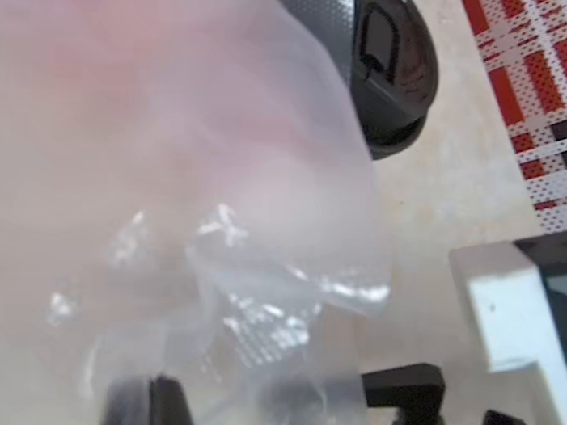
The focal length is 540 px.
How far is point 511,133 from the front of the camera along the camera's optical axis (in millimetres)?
737

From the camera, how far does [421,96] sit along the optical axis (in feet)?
0.771

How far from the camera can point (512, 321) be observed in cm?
19.0

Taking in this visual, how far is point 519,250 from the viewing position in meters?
0.203

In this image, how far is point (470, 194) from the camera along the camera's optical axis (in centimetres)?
60.1

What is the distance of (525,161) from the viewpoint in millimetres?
730

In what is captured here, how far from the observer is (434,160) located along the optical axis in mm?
576

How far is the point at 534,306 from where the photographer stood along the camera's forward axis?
18.9 cm

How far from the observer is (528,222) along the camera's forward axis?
661mm

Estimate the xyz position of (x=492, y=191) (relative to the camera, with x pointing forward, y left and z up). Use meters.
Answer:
(0.630, -0.200, 0.028)
